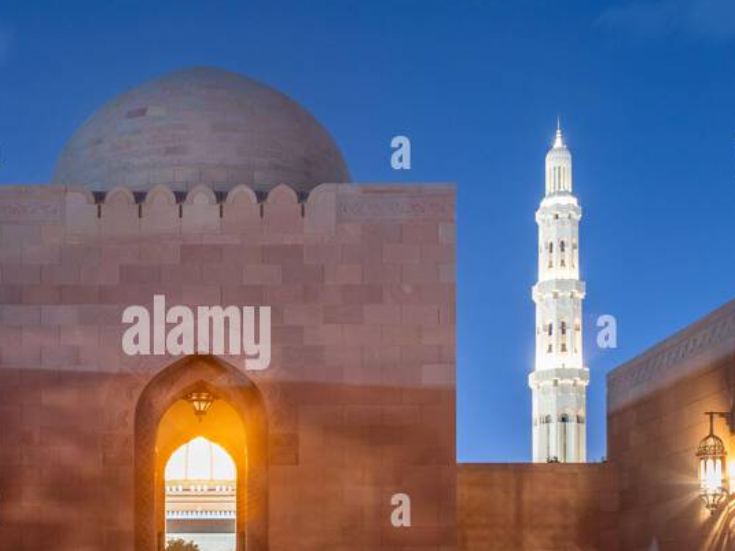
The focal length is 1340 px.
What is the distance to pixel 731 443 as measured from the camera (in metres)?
17.6

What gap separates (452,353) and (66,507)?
6187 mm

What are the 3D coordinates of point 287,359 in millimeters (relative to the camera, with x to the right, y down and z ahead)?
(-1184, 1242, 19934)

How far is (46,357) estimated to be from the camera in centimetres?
1949

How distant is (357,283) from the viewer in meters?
20.2

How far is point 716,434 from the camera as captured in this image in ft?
58.6

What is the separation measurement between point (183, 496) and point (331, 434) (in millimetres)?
19166

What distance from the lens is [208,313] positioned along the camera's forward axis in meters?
19.9

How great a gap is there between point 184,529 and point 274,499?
756 inches

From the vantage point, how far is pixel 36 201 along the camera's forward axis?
64.9 ft

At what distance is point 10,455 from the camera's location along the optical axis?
19.2 metres

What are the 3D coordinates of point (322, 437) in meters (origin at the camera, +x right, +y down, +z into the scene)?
(-0.67, 2.40, 19.85)

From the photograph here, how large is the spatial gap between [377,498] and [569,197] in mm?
44433

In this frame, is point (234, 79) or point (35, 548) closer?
point (35, 548)

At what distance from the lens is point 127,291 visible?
1978 cm

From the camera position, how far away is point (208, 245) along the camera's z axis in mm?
20061

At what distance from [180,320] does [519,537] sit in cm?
682

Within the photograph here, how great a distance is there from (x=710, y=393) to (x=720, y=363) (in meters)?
0.48

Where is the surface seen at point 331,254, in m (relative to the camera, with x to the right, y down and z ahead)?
(-0.55, -0.30, 20.27)
